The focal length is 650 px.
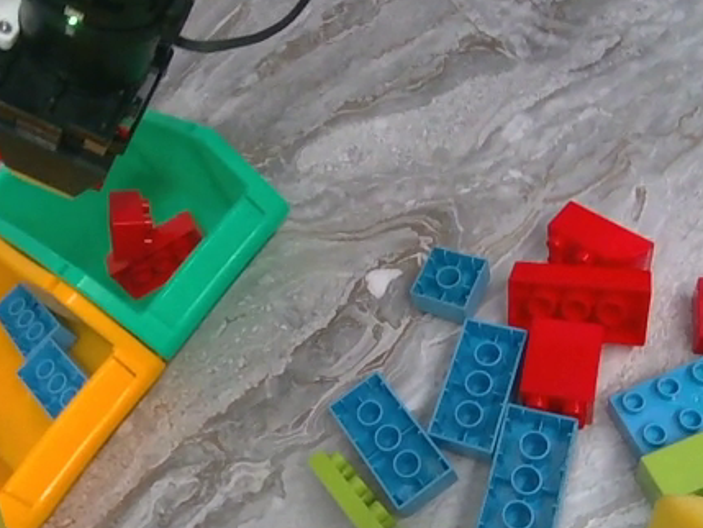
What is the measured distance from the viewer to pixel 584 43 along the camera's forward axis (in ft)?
1.439

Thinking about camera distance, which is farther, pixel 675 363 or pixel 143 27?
pixel 675 363

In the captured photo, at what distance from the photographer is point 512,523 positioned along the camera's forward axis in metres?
0.277

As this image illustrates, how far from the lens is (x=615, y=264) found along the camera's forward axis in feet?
1.047

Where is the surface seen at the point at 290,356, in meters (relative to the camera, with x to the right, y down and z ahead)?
(-0.036, 0.055, 0.375)

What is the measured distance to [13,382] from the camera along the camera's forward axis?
0.421m

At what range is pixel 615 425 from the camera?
304mm

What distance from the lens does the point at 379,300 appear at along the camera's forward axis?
14.89 inches

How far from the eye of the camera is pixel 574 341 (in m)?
0.300

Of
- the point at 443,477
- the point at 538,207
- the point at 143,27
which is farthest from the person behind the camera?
the point at 538,207

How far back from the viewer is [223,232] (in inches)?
15.08

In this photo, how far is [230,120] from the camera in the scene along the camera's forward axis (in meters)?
0.505

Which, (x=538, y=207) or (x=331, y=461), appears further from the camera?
(x=538, y=207)

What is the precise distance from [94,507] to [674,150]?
39.1 centimetres

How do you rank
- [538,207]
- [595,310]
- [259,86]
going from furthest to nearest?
1. [259,86]
2. [538,207]
3. [595,310]

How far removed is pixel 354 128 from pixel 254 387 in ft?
0.653

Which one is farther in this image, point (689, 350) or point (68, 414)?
point (68, 414)

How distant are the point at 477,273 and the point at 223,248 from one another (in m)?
0.148

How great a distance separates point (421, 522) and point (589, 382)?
102mm

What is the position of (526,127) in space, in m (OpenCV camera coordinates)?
(0.110, -0.086, 0.415)

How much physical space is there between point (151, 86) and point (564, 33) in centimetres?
28.8

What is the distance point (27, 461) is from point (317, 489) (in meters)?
0.158

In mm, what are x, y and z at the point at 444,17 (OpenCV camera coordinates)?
(70, -185, 495)
